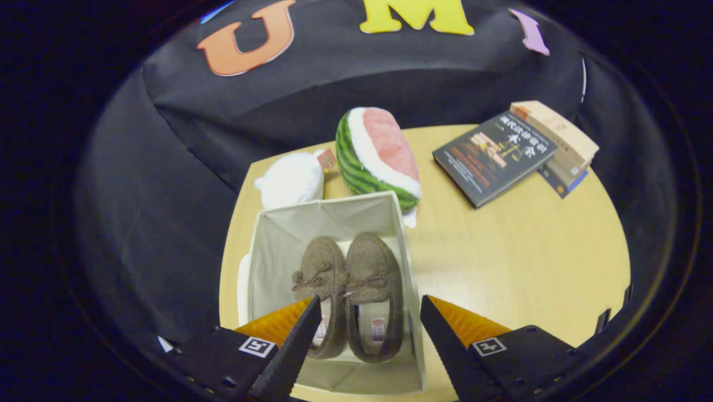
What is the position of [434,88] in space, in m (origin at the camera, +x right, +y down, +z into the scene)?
(0.232, -0.415, 0.503)

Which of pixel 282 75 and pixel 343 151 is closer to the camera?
pixel 343 151

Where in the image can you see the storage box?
[272,246]

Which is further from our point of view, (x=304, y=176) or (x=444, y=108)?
(x=444, y=108)

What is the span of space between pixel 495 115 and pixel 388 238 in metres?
0.70

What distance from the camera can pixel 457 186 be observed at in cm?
41.1

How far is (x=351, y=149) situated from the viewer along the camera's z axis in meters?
0.36

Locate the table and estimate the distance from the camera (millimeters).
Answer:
(521, 259), 273 millimeters

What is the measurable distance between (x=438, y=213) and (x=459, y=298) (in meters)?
0.20

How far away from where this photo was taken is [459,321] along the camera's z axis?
84mm

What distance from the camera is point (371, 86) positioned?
508mm

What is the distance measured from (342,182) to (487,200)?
0.33 m

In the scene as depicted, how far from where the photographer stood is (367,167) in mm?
339

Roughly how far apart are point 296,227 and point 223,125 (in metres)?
0.60

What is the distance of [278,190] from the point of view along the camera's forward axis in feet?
1.27

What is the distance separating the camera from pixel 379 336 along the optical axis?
0.25 meters

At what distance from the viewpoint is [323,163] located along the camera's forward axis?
0.45 meters

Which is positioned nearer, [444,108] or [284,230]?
[284,230]

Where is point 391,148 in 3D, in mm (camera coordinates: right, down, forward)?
(61, -110, 348)
